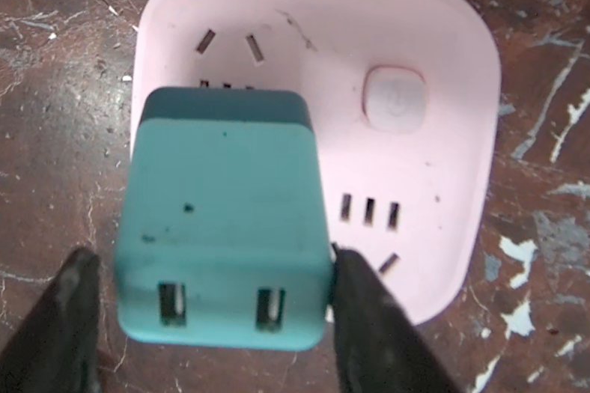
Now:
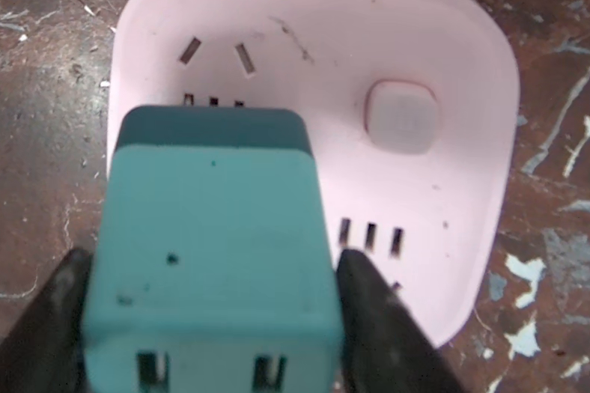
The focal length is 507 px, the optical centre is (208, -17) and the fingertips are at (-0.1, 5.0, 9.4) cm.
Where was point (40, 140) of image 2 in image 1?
[66, 131]
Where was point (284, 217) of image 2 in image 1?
[284, 177]
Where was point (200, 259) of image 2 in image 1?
[213, 208]
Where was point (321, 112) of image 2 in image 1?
[323, 96]
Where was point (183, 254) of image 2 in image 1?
[197, 204]
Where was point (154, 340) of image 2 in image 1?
[173, 272]
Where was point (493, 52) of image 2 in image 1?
[476, 40]
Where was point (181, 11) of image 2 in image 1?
[197, 6]
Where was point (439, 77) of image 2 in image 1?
[428, 63]
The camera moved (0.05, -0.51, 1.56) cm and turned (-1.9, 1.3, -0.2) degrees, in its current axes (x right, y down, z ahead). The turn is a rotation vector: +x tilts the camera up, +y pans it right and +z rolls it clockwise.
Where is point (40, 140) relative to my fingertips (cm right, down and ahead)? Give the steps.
Same point in image 1: (66, 131)
Lens distortion: small
Without the rotation = (66, 131) rotated by (1.9, -1.3, 0.2) degrees = (54, 113)
Disparity in y = 113 - 140 = -27 px
Pixels from centre = 113 - (-17) = 130 px
Depth = (focal length × move down - pixels from centre × move ahead) / disparity = (507 × (-0.51) - 130 × 1.56) / (-27) = (-258.57 - 202.8) / (-27) = -461.37 / (-27) = 17.1 cm
Right of the camera ≈ -5.7 cm
Down from the camera ≈ 5.0 cm
From the fingertips = (right, down, depth) - fingertips = (-5.7, 5.0, 17.1) - (-0.1, 5.0, 9.4) = (-5.6, 0.0, 7.7) cm
Between the fingers? no
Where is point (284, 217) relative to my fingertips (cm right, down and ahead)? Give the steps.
Same point in image 1: (284, 177)
Lens distortion: small
Without the rotation = (284, 177) rotated by (1.9, -1.3, 0.2) degrees = (271, 158)
Disparity in y = 158 - 217 = -59 px
Pixels from centre = 158 - (-17) = 175 px
Depth = (focal length × move down - pixels from centre × move ahead) / disparity = (507 × (-0.51) - 175 × 1.56) / (-59) = (-258.57 - 273) / (-59) = -531.57 / (-59) = 9.0 cm
Right of the camera ≈ 1.3 cm
Down from the camera ≈ 3.9 cm
From the fingertips = (right, down, depth) - fingertips = (1.3, 3.9, 9.0) - (-0.1, 5.0, 9.4) = (1.4, -1.1, -0.4) cm
Between the fingers? maybe
